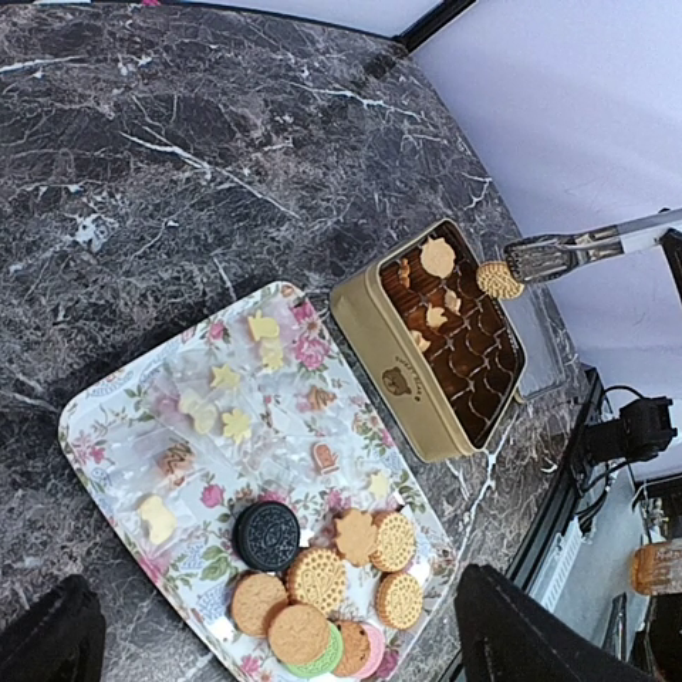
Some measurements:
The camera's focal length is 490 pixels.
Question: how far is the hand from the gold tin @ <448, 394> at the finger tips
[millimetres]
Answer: 343 mm

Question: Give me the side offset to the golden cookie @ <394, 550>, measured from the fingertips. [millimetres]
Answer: right 92 mm

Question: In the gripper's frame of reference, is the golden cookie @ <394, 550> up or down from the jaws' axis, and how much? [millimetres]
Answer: down 199 mm

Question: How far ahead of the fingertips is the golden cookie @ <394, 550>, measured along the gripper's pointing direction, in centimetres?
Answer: 18.9 cm

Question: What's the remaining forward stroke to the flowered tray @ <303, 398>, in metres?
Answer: 0.245 m

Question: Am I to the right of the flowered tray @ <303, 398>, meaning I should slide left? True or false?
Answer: false

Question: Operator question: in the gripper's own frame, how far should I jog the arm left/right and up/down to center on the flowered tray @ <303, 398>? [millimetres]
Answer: right 20 mm, then down 94 mm

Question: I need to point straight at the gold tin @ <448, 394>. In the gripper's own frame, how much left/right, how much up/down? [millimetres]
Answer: right 149 mm, then down 116 mm

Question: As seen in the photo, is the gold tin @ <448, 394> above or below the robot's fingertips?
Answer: above

